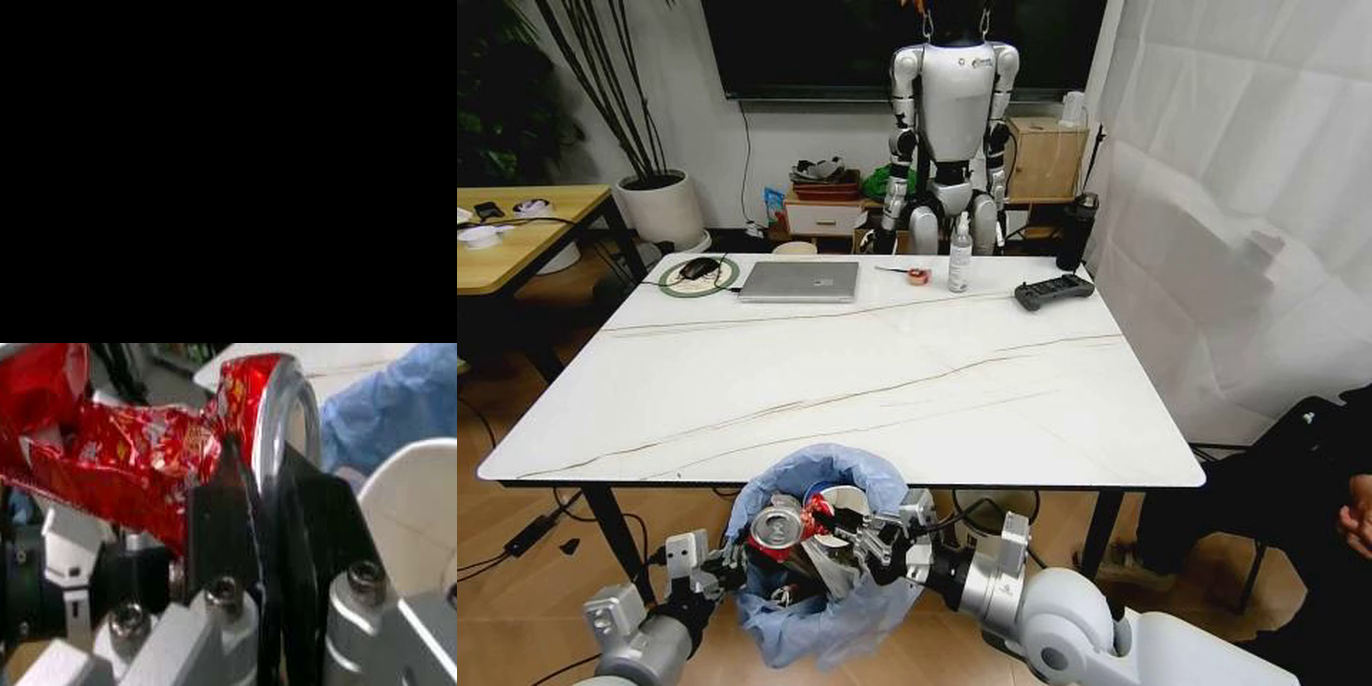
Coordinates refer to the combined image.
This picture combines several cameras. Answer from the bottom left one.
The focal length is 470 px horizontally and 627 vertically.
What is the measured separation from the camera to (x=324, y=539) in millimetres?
101

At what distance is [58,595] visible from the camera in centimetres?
24.7

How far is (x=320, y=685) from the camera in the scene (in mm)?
99

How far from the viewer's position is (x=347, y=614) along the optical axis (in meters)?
0.087

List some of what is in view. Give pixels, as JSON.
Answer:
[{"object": "crushed red can", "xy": [60, 426]}]

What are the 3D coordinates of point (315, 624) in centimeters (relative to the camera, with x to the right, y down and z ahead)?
(1.7, 1.6, 9.4)

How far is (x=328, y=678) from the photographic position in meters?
0.094

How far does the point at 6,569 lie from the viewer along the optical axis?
0.807 ft

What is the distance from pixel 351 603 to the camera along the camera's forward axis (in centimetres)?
8.8

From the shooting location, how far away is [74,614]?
24.9 centimetres
